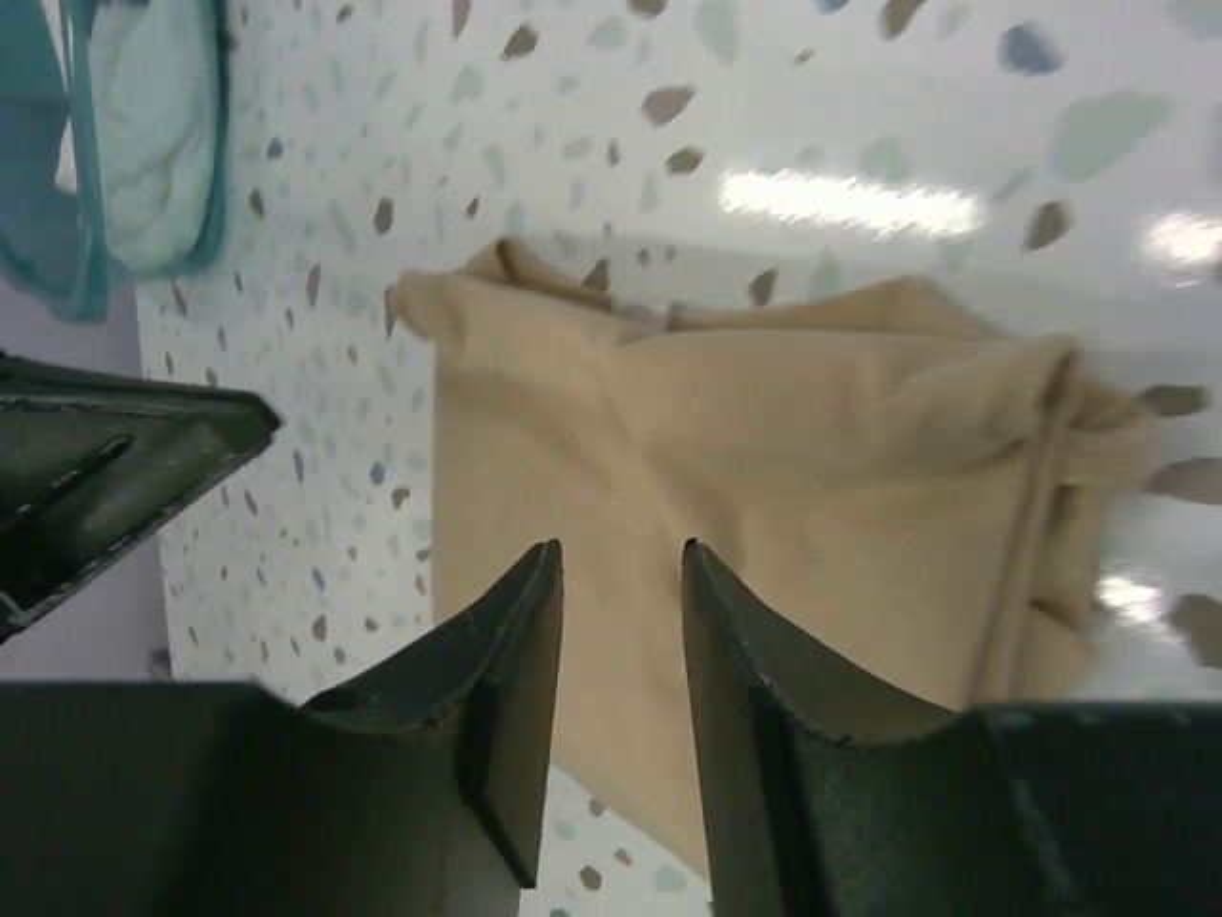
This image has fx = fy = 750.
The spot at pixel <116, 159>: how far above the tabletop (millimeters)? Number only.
29
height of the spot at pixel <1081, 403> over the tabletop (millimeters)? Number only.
16
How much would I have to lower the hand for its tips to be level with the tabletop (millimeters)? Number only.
113
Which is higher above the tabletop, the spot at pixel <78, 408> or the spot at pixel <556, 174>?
spot at pixel <78, 408>
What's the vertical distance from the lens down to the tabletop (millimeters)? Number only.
221
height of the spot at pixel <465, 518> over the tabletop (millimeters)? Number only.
36
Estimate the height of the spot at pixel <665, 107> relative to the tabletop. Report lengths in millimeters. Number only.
0
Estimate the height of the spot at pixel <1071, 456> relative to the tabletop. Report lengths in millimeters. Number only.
18
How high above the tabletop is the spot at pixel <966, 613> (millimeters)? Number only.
26
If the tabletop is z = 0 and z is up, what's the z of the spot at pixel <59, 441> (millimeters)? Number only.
168
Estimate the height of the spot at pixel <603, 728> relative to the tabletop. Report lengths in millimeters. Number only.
25
